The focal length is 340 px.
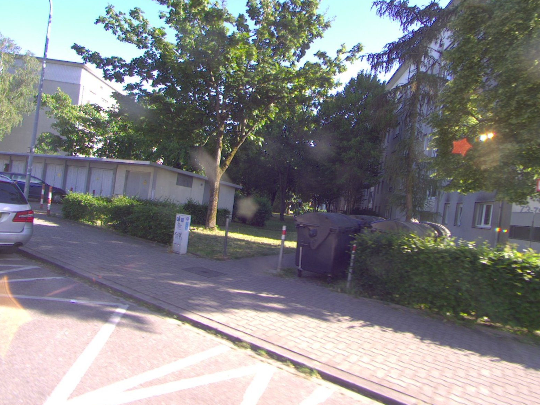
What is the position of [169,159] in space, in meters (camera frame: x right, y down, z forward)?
(-8.32, -3.46, 28.96)

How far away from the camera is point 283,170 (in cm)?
3926

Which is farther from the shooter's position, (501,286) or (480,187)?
(480,187)

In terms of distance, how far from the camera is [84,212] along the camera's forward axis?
12.0 m

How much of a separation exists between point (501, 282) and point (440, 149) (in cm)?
718

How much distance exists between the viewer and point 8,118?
41655 mm

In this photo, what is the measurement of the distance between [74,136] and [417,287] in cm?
3693

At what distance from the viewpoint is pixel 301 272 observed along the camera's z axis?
7.45 meters

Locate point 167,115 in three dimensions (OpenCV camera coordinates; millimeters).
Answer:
(-4446, -3631, 15123)

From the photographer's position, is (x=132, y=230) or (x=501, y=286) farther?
(x=132, y=230)

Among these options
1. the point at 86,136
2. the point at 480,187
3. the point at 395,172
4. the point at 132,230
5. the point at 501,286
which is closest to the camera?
the point at 501,286

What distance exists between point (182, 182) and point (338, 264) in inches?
525

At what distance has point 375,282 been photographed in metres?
6.13

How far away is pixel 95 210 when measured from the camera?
11605 millimetres

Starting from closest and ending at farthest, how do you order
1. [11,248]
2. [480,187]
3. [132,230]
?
[11,248]
[480,187]
[132,230]

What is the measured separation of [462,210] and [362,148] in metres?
10.2

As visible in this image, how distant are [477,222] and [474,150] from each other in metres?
9.90

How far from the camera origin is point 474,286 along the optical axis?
5.18 meters

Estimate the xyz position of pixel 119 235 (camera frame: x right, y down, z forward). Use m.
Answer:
(-4.53, 0.96, 10.48)

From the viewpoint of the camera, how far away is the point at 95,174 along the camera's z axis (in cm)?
2091

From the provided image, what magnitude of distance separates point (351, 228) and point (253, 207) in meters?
15.0

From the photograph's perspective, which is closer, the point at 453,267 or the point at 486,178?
the point at 453,267

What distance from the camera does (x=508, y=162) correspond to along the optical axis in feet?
23.3
